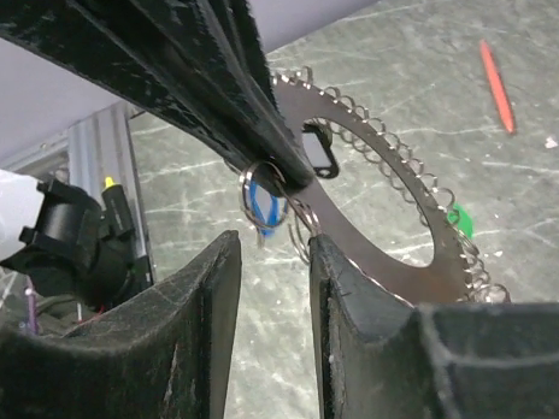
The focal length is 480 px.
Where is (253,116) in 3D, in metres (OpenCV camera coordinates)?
(-0.008, -0.030, 0.149)

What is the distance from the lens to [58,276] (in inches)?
16.62

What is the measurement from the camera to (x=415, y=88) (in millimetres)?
553

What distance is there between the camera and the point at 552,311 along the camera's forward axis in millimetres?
34

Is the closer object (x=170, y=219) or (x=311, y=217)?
(x=311, y=217)

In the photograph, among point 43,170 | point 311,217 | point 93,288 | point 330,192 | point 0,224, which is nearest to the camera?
point 311,217

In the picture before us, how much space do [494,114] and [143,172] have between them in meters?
0.428

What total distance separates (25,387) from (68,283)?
1.431ft

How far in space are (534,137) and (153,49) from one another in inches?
17.74

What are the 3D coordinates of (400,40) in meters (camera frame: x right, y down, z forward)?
(0.158, -0.221, 0.601)

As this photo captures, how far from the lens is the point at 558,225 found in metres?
0.423

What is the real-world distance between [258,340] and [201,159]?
247 mm

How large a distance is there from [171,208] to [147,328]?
1.668 ft

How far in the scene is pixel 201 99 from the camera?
14.7cm

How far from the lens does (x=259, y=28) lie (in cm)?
66.5

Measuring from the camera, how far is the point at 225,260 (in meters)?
0.117

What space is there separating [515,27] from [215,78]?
1.801 ft

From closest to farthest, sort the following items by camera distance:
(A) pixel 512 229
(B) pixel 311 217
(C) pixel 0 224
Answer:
(B) pixel 311 217 < (C) pixel 0 224 < (A) pixel 512 229

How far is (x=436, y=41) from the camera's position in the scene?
0.580m

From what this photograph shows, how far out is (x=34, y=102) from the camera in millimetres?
664

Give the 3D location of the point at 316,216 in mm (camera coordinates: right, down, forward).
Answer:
(13, 2, 167)

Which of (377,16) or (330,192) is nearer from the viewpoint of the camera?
(330,192)

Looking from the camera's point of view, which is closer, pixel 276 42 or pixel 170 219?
pixel 170 219
